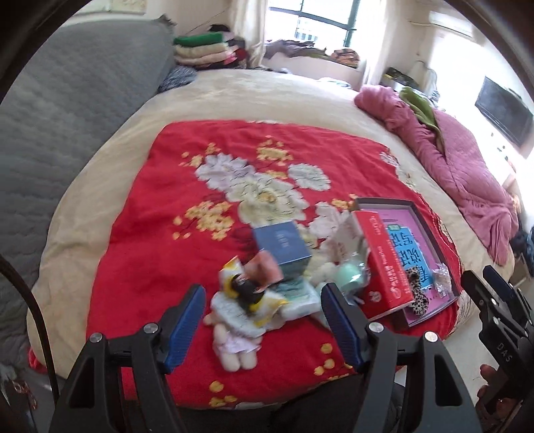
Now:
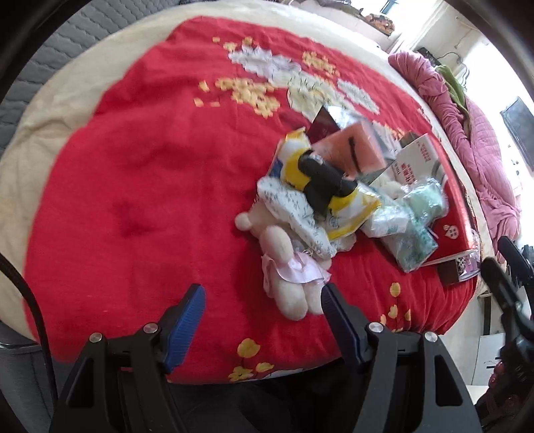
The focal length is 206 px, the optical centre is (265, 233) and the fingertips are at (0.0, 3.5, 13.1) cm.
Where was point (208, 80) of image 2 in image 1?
[180, 212]
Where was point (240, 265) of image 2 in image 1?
[208, 344]
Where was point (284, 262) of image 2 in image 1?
[222, 343]
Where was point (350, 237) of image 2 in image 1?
[277, 321]
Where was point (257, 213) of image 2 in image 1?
[213, 315]
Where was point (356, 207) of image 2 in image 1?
[264, 308]
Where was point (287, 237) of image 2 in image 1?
[224, 330]
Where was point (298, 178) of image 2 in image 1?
[232, 293]
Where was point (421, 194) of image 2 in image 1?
[341, 272]
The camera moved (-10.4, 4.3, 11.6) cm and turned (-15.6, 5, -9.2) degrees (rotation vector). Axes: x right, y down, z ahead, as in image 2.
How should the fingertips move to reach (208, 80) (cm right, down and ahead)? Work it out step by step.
In image 1: (180, 212)
Lens distortion: too large to triangulate
Estimated depth ≈ 21.3 cm
Right of the camera ≈ -7.7 cm
Down from the camera ≈ -20.6 cm
Offset = (right, down, depth) - fingertips = (-7.7, -20.6, 21.3) - (0.0, 3.5, 13.1) = (-7.7, -24.1, 8.2) cm
Between the fingers? no
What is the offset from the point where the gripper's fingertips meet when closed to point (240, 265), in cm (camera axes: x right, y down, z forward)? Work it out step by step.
In image 1: (208, 344)
Lens distortion: too large to triangulate
Estimated depth ≈ 15.9 cm
Right of the camera = (x - centre x) · depth / focal length = (240 - 265) · 15.9 / 206 = -1.9 cm
Down from the camera = (y - centre y) · depth / focal length = (265 - 233) · 15.9 / 206 = 2.5 cm
Offset = (right, down, depth) - fingertips = (-1.9, 2.5, 15.9) - (0.0, 3.5, 13.1) = (-1.9, -1.0, 2.8) cm
Between the fingers? no
